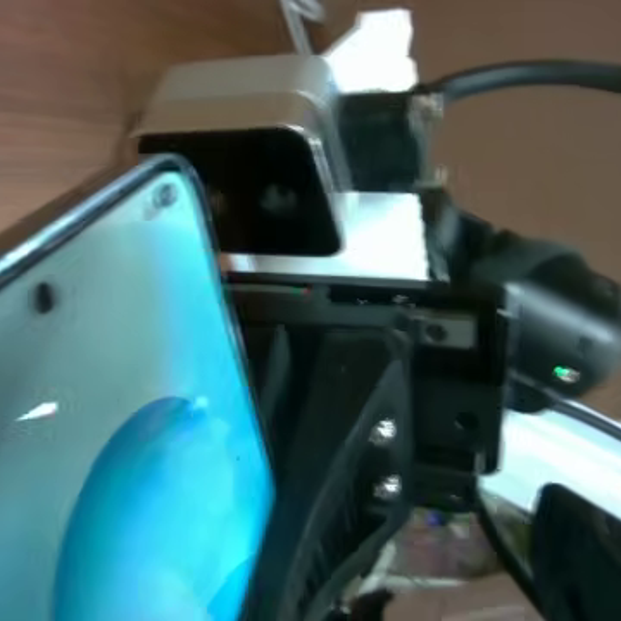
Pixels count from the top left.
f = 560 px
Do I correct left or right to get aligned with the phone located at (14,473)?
left

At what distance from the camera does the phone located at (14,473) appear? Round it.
roughly 2 in

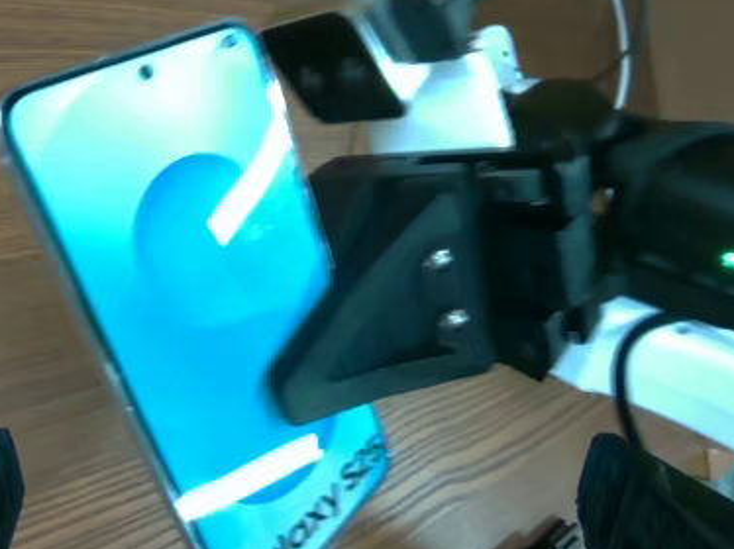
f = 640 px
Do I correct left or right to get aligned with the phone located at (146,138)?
left

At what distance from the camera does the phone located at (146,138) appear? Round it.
roughly 6 in

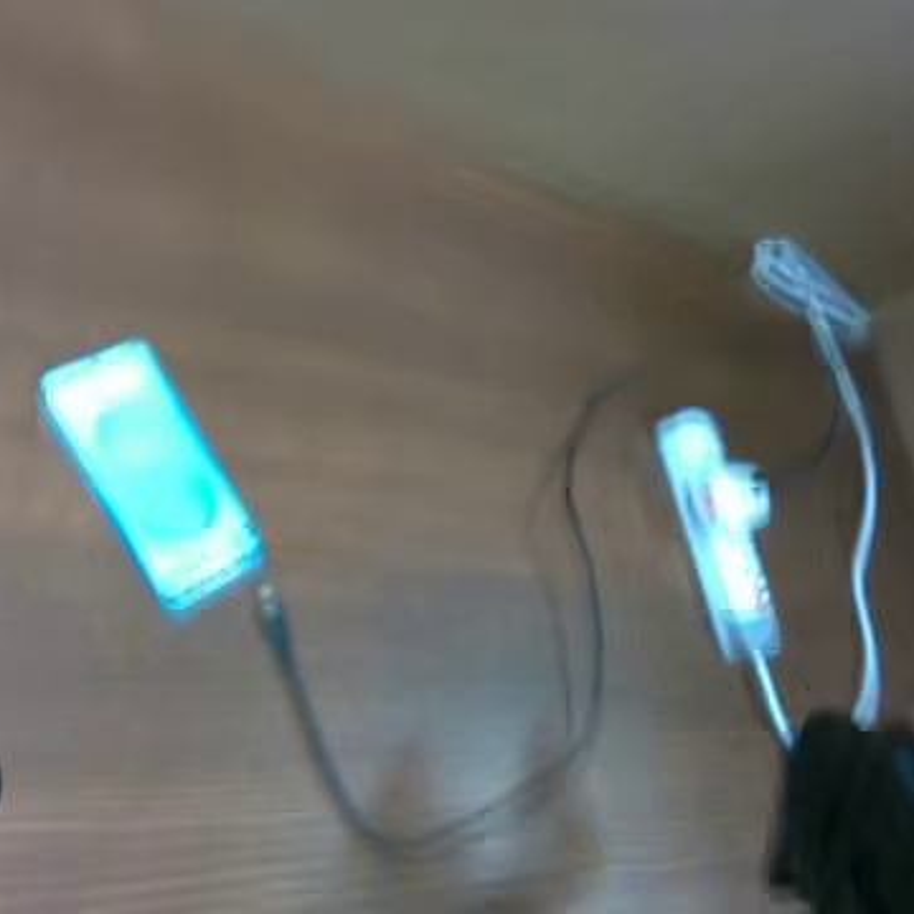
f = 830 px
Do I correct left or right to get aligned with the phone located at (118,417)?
left

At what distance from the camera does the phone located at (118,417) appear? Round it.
roughly 19 in

